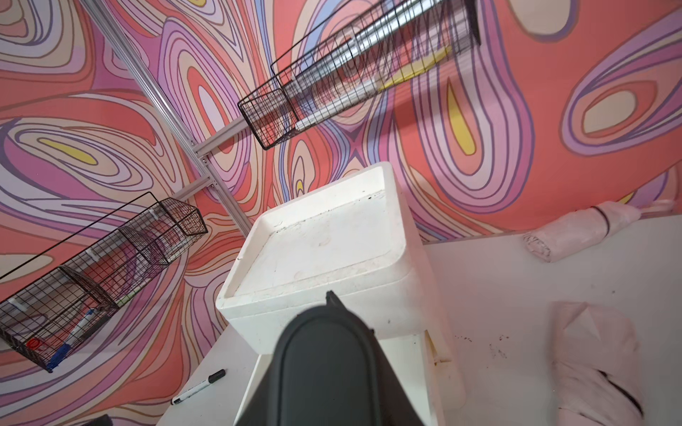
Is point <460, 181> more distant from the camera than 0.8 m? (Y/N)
N

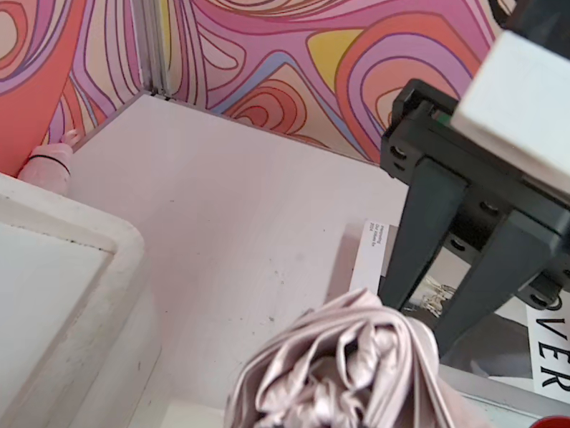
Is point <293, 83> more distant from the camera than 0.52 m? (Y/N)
Y

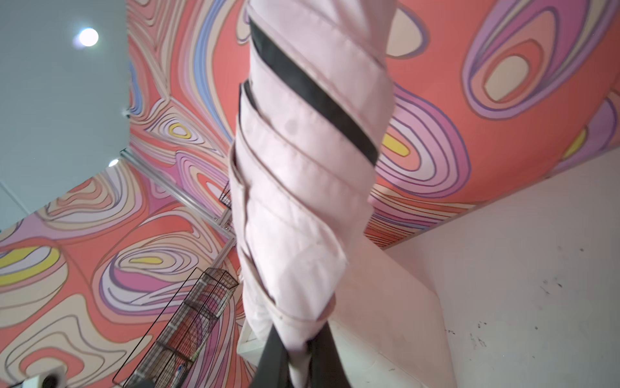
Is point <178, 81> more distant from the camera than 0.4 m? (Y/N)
Y

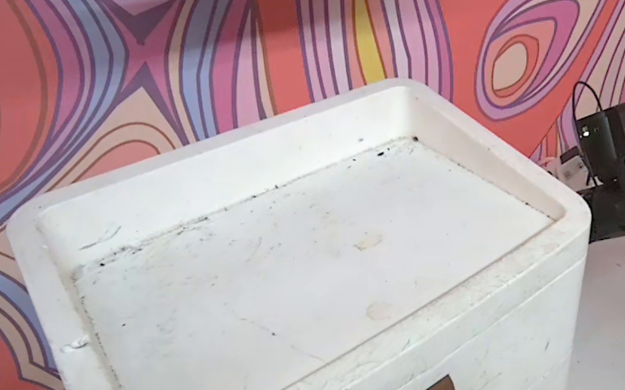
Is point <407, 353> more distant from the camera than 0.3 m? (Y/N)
N

